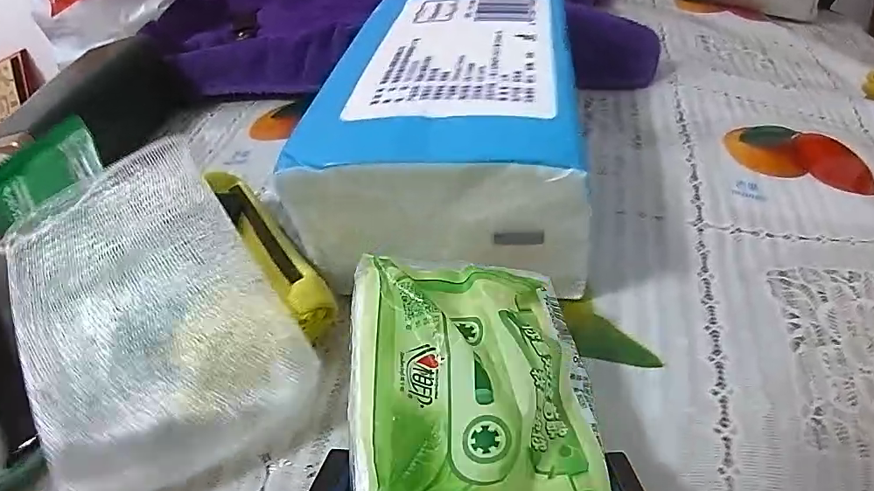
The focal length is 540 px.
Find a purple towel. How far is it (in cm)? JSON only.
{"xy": [259, 41], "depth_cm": 26.1}
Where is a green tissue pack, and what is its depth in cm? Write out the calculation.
Position in the image: (473, 432)
Edges: (349, 415), (592, 410)
Size in pixels = sqrt((592 - 349)^2 + (415 - 410)^2) = 243 px
Actual size ≈ 5.1 cm
Depth = focal length * actual size / size in pixels = 540 * 5.1 / 243 = 11.3 cm
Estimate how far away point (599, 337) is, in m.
0.163
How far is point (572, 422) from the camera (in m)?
0.109
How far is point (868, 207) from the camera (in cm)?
19.5
